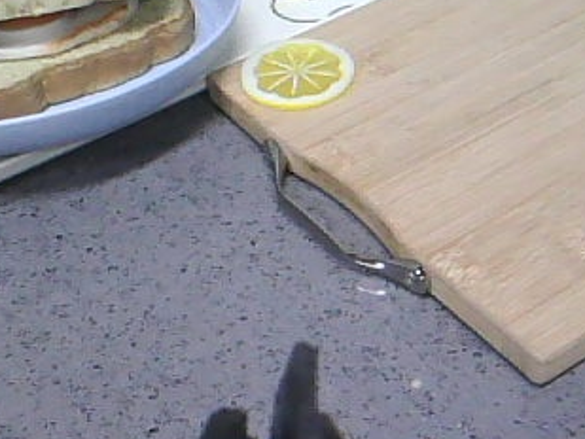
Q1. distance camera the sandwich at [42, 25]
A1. The camera is 45.5 cm from the sandwich at [42, 25].

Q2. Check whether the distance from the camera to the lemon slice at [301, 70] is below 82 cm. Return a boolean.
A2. True

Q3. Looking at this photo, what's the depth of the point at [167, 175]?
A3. That's 44.9 cm.

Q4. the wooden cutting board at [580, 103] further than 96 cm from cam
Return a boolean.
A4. False

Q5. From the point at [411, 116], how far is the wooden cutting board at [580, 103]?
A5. approx 7.7 cm

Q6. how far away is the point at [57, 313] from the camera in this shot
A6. Estimated at 38.8 cm.

